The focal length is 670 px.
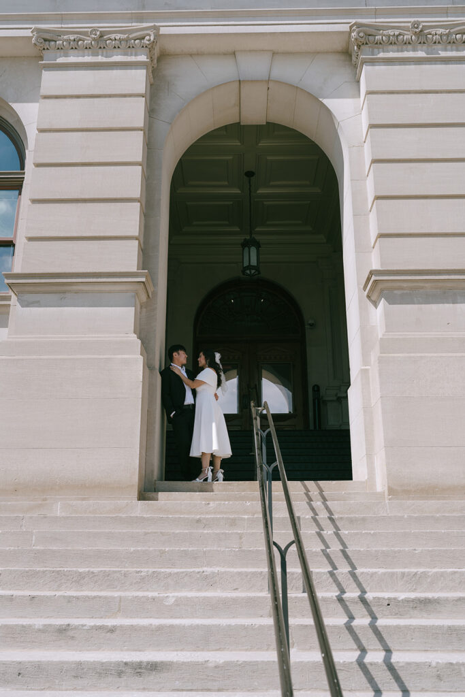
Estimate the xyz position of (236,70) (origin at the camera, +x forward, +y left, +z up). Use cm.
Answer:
(1005, -6, 415)

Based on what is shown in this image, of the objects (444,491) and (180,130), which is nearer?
(444,491)

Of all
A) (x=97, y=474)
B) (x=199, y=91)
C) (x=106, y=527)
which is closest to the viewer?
(x=106, y=527)

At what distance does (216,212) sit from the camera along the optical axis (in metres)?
16.8

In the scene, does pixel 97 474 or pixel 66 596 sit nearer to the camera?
pixel 66 596

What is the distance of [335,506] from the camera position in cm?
706

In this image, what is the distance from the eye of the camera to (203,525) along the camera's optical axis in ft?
20.6

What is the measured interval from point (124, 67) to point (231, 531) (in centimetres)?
688

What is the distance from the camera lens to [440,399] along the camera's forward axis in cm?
771

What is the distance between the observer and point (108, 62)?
9602 millimetres

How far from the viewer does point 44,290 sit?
849 cm

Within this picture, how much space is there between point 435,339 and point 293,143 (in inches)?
301

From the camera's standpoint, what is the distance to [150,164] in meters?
9.54

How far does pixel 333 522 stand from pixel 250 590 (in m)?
1.36

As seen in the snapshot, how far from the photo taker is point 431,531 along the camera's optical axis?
6102mm

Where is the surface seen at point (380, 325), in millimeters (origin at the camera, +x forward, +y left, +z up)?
(8430, -1849, 294)

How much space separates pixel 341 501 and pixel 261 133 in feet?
29.6

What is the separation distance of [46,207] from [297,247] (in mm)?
9594

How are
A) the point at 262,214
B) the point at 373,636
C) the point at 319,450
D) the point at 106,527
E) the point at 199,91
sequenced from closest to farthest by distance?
the point at 373,636, the point at 106,527, the point at 199,91, the point at 319,450, the point at 262,214

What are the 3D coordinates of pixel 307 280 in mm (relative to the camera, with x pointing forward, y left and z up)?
(17375, -1932, 1747)

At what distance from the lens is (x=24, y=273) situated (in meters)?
8.45

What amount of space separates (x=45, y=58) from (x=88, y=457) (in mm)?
5891

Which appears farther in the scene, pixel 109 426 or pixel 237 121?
pixel 237 121
